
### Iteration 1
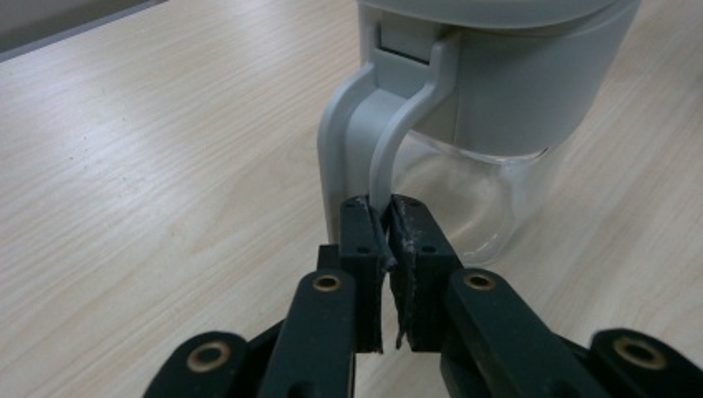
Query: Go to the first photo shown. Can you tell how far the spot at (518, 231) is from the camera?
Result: 165mm
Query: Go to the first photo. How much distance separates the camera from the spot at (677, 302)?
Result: 136mm

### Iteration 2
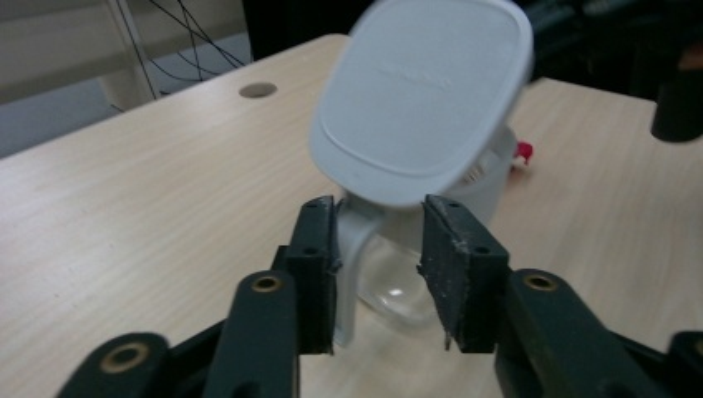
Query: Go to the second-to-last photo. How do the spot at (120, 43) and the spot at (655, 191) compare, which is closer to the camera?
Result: the spot at (655, 191)
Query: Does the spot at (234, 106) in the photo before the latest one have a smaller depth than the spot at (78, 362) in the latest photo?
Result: no
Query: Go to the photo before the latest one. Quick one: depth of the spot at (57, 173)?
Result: 233mm
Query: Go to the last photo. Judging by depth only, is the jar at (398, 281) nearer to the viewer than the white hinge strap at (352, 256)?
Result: no
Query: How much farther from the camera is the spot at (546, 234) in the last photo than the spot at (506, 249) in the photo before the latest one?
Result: 102mm
